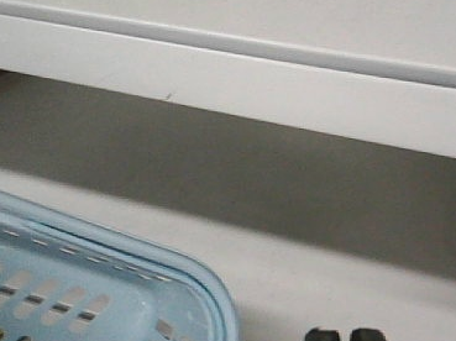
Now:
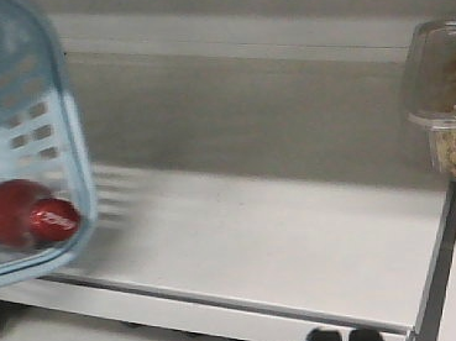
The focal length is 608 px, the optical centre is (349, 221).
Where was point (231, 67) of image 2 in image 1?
hidden
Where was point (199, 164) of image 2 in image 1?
[252, 224]
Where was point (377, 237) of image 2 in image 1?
[420, 328]
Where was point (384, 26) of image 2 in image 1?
hidden
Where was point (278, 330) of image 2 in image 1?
out of view
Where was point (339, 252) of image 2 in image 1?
hidden
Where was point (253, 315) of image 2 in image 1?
out of view
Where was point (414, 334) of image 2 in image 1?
out of view
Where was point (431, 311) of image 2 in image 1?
out of view
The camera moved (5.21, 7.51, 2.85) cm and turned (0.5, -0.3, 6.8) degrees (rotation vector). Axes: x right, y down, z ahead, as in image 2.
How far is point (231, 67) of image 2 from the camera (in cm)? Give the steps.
Same point in image 1: hidden, so can't triangulate
Estimated depth ≈ 72.3 cm
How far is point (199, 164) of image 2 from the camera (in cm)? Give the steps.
Same point in image 1: (252, 224)
Lens distortion: small
With the camera's turn undone = (252, 224) rotated by (-0.5, 0.3, -6.8) degrees = (257, 241)
Parallax in y = 241 − 164 = 77 px
Pixels from centre = 241 − 221 = 20 px
Depth = (focal length × move down − pixels from centre × move ahead) / parallax = (608 × 7.51 − 20 × 2.85) / 77 = (4566.08 − 57) / 77 = 4509.08 / 77 = 58.6 cm
